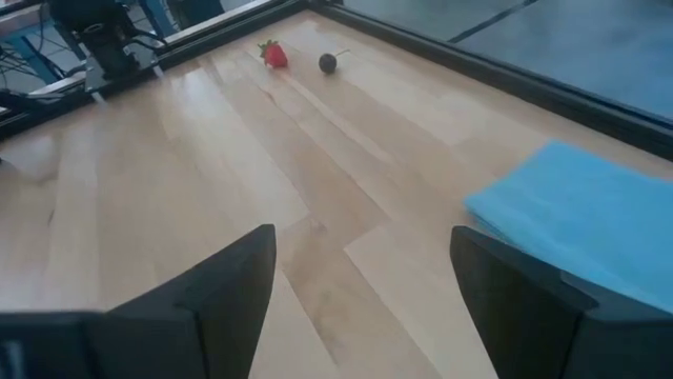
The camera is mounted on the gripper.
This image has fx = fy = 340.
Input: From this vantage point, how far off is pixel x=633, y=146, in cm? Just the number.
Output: 27.1
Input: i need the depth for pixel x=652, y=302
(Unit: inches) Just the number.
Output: 7.1
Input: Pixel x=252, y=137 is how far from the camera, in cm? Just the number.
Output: 39.5
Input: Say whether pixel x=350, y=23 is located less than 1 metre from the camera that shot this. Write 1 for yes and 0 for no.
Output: 1
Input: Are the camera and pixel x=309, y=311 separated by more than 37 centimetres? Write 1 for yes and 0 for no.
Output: 0
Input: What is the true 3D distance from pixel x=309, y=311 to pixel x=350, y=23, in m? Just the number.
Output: 0.493
